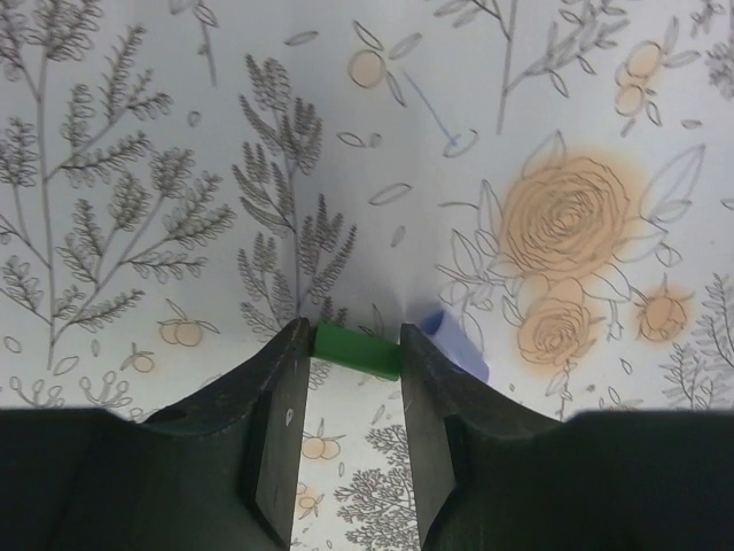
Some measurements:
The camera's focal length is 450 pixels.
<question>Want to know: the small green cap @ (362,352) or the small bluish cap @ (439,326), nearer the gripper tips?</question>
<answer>The small green cap.</answer>
